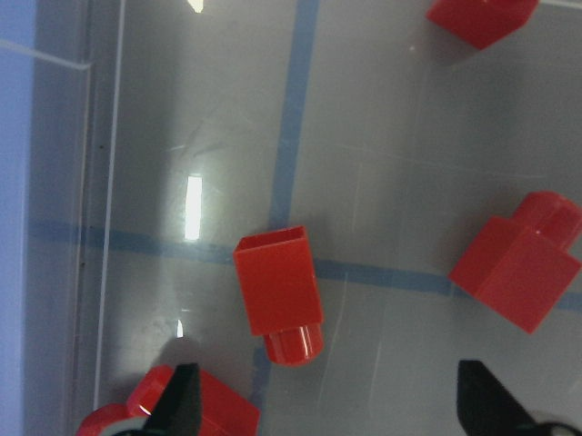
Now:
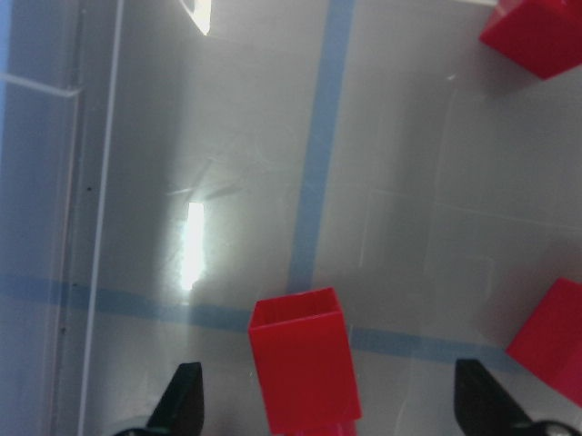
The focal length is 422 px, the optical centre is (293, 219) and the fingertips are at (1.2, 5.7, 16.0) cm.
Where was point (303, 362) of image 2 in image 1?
[276, 278]
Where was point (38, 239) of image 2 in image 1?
[61, 189]
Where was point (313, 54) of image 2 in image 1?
[287, 28]
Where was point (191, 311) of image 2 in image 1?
[188, 247]
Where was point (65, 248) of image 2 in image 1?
[82, 197]
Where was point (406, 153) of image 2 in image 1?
[365, 114]
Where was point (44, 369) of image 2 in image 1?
[68, 296]
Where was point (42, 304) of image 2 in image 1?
[65, 244]
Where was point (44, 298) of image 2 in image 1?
[66, 239]
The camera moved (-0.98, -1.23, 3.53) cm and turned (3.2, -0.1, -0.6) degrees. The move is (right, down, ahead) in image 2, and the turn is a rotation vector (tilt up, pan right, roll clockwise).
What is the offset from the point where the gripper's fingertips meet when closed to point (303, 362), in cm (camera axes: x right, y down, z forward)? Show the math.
Match in image 1: (276, 278)
Lens distortion: small
Without the rotation = (276, 278) rotated by (-3.2, 0.1, 0.6) degrees = (276, 302)
Parallax in y = 302 - 362 = -60 px
Pixels from centre = 302 - 219 = 83 px
Depth = (focal length * move down - pixels from centre * move ahead) / parallax = (422 * (-1.23) - 83 * 3.53) / (-60) = (-519.06 - 292.99) / (-60) = -812.05 / (-60) = 13.5 cm
Right of the camera = (x - centre x) * depth / focal length = (303 - 293) * 13.5 / 422 = 0.3 cm
Down from the camera = (y - centre y) * depth / focal length = (362 - 219) * 13.5 / 422 = 4.6 cm
From the fingertips = (right, down, depth) - fingertips = (0.3, 4.6, 13.5) - (1.2, 5.7, 16.0) = (-0.9, -1.1, -2.5) cm
Between the fingers? maybe
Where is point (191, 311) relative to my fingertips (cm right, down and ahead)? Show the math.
Match in image 1: (188, 247)
Lens distortion: small
Without the rotation = (188, 247) rotated by (-3.2, 0.1, 0.6) degrees = (188, 270)
Parallax in y = 270 - 311 = -41 px
Pixels from centre = 270 - 219 = 51 px
Depth = (focal length * move down - pixels from centre * move ahead) / parallax = (422 * (-1.23) - 51 * 3.53) / (-41) = (-519.06 - 180.03) / (-41) = -699.09 / (-41) = 17.1 cm
Right of the camera = (x - centre x) * depth / focal length = (191 - 293) * 17.1 / 422 = -4.1 cm
Down from the camera = (y - centre y) * depth / focal length = (311 - 219) * 17.1 / 422 = 3.7 cm
From the fingertips = (right, down, depth) - fingertips = (-4.1, 3.7, 17.1) - (1.2, 5.7, 16.0) = (-5.3, -2.0, 1.1) cm
Between the fingers? no
